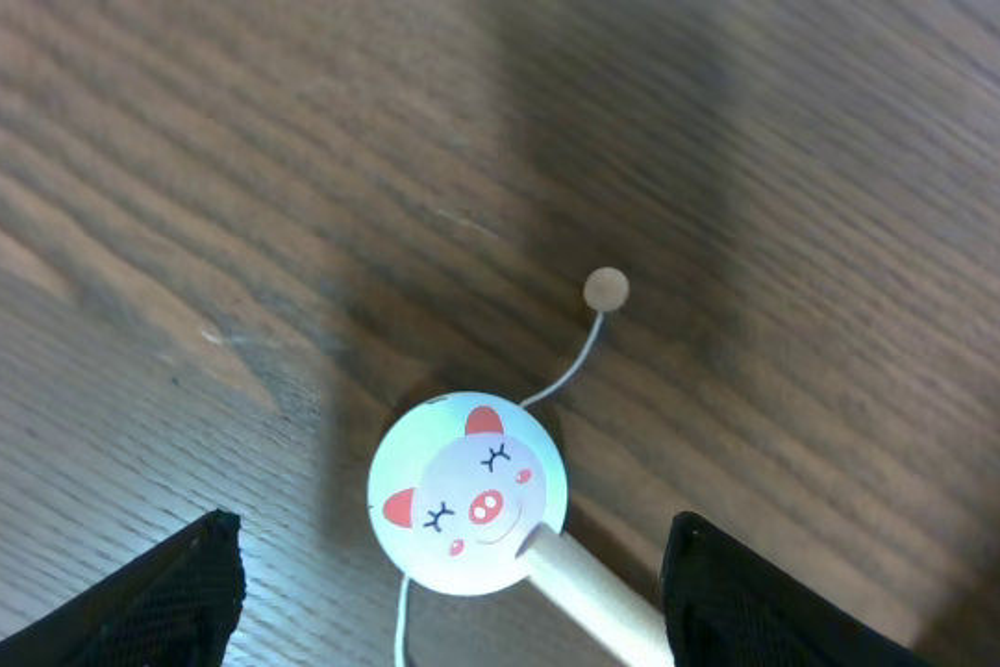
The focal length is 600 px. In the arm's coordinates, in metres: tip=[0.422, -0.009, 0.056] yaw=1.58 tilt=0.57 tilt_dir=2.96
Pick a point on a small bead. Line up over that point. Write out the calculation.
Small bead: at (606, 288)
Going straight down, the gripper lands at: (413, 493)
Offset right in the picture ≈ 0.052 m
Offset up in the picture ≈ 0.054 m
Picture right, in the arm's axes = (cos(yaw), sin(yaw)) = (cos(1.58), sin(1.58)) = (-0.009, 1.000)
Picture up, in the arm's axes = (-sin(yaw), cos(yaw)) = (-1.000, -0.009)
Move = offset right × picture right + offset up × picture up = 0.052 × (-0.009, 1.000) + 0.054 × (-1.000, -0.009) = (-0.054, 0.052) m
Goal = tip + move = (0.422, -0.009) + (-0.054, 0.052) = (0.368, 0.043) m
Length of the move = √((-0.054)² + 0.052²) = 0.075 m
Lined up already (within 0.02 m)? 0.075 ≥ 0.02, so no
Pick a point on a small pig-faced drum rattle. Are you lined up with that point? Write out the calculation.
Small pig-faced drum rattle: at (467, 491)
Going straight down, the gripper lands at: (413, 493)
Offset right in the picture ≈ 0.013 m
Offset up in the picture ≈ 0.000 m
Picture right, in the arm's axes = (cos(yaw), sin(yaw)) = (cos(1.58), sin(1.58)) = (-0.009, 1.000)
Picture up, in the arm's axes = (-sin(yaw), cos(yaw)) = (-1.000, -0.009)
Move = offset right × picture right + offset up × picture up = 0.013 × (-0.009, 1.000) + 0.000 × (-1.000, -0.009) = (0.000, 0.013) m
Goal = tip + move = (0.422, -0.009) + (0.000, 0.013) = (0.422, 0.004) m
Length of the move = √(0.000² + 0.013²) = 0.013 m
Lined up (within 0.02 m)? 0.013 < 0.02, so yes
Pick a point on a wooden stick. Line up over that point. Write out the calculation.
Wooden stick: at (599, 597)
Going straight down, the gripper lands at: (413, 493)
Offset right in the picture ≈ 0.047 m
Offset up in the picture ≈ -0.026 m
Picture right, in the arm's axes = (cos(yaw), sin(yaw)) = (cos(1.58), sin(1.58)) = (-0.009, 1.000)
Picture up, in the arm's axes = (-sin(yaw), cos(yaw)) = (-1.000, -0.009)
Move = offset right × picture right + offset up × picture up = 0.047 × (-0.009, 1.000) + (-0.026) × (-1.000, -0.009) = (0.026, 0.047) m
Goal = tip + move = (0.422, -0.009) + (0.026, 0.047) = (0.448, 0.038) m
Length of the move = √(0.026² + 0.047²) = 0.054 m
Lined up already (within 0.02 m)? 0.054 ≥ 0.02, so no
